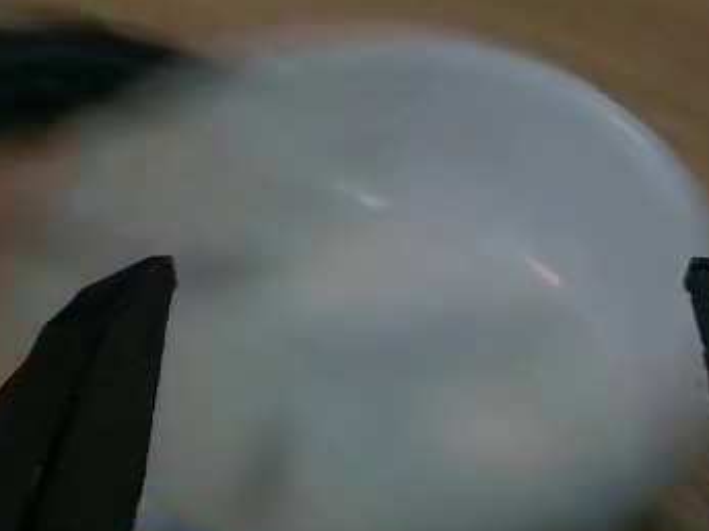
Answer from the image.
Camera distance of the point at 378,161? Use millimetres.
I'd estimate 222 millimetres.

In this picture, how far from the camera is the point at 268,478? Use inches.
Somewhere near 7.0 inches.

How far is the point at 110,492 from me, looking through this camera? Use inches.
Roughly 3.2 inches.

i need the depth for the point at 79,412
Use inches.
About 3.0 inches from the camera.

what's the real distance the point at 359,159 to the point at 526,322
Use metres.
It comes to 0.060 metres.

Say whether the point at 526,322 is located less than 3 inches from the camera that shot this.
No

